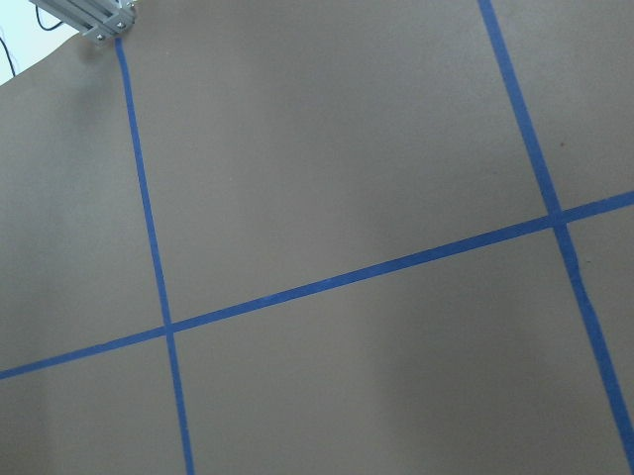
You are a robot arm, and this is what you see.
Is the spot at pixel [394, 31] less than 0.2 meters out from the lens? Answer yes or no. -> no
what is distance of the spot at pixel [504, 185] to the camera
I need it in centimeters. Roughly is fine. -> The depth is 38 centimeters.
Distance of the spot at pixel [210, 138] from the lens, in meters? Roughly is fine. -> Roughly 0.50 meters from the viewpoint.
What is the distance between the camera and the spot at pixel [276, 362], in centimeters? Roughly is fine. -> Estimated at 44 centimeters.
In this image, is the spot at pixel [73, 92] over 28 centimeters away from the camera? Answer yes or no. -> yes
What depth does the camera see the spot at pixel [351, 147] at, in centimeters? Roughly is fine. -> About 44 centimeters.
